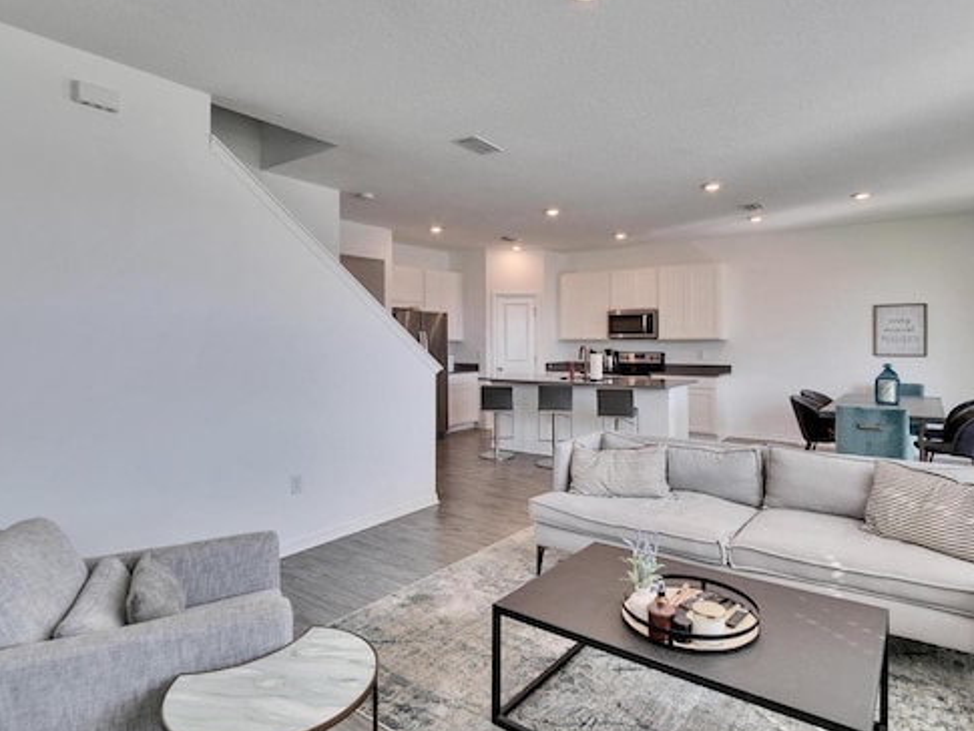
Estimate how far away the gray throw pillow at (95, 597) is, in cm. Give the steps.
Edge pixels: (116, 557), (65, 638)
True size ≈ 28.0 cm
Apparent size = √((116 − 65)² + (638 − 557)²) = 96 px
Focal length ≈ 580 px
Distance = focal length × true size ÷ apparent size = 580 × 28.0 ÷ 96 = 169.2 cm
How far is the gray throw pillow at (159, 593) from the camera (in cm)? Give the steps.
Edge pixels: (147, 553), (147, 622)
True size ≈ 20.7 cm
Apparent size = 622 − 553 = 69 px
Distance = focal length × true size ÷ apparent size = 580 × 20.7 ÷ 69 = 174.0 cm
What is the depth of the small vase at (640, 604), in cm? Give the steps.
Edge pixels: (653, 584), (640, 622)
True size ≈ 14.0 cm
Apparent size = √((653 − 640)² + (622 − 584)²) = 40 px
Distance = focal length × true size ÷ apparent size = 580 × 14.0 ÷ 40 = 203.0 cm
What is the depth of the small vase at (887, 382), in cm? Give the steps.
Edge pixels: (888, 363), (887, 405)
True size ≈ 35.3 cm
Apparent size = √((888 − 887)² + (405 − 363)²) = 42 px
Distance = focal length × true size ÷ apparent size = 580 × 35.3 ÷ 42 = 487.5 cm
